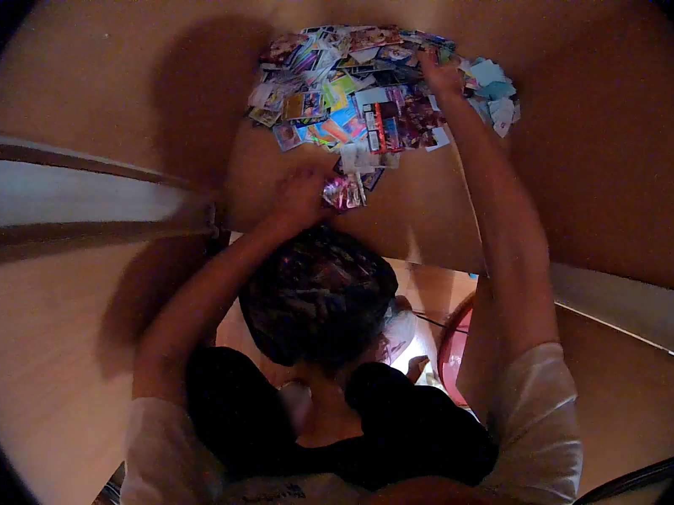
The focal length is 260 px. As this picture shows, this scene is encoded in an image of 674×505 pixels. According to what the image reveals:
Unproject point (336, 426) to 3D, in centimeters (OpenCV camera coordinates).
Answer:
(-0.5, 38.4, 48.2)

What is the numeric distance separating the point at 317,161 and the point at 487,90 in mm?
420

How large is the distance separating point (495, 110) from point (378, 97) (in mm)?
271

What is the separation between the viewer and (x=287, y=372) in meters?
0.641

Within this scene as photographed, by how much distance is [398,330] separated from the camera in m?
0.576

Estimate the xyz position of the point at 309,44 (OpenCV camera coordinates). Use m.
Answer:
(-0.063, -0.433, 0.412)

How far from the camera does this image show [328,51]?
409 mm

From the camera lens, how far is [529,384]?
15.8 centimetres

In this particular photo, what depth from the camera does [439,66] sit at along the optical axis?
34.8 centimetres

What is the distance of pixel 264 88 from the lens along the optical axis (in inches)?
17.47

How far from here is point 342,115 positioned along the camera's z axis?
1.473ft

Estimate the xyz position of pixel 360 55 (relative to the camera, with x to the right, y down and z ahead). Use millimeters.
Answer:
(42, -387, 400)

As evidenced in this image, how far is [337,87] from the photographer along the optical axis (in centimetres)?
43.3

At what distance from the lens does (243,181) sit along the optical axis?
43.7 cm
